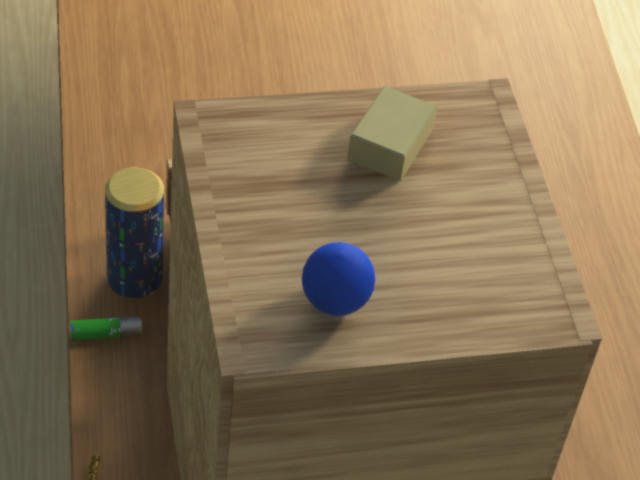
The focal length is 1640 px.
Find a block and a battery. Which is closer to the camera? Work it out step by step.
Block: pixel (391, 133), depth ≈ 118.2 cm
Battery: pixel (106, 328), depth ≈ 151.4 cm
Compare the depths: 118.2 < 151.4
Closer: block
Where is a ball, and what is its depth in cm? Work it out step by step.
Pixel: (338, 278)
Edges: (312, 253), (364, 304)
Apparent size = √((364 - 312)² + (304 - 253)²) = 73 px
Physical size ≈ 4.8 cm
Distance from the camera = focal length × physical size / apparent size = 1640 × 4.8 / 73 = 107.8 cm
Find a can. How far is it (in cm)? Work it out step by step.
Pixel: (134, 232)
Edges: (106, 233), (162, 233)
Apparent size = 162 - 106 = 56 px
Physical size ≈ 5.1 cm
Distance from the camera = focal length × physical size / apparent size = 1640 × 5.1 / 56 = 149.4 cm
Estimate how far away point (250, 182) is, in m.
1.176
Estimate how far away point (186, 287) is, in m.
1.244
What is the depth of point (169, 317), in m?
1.412
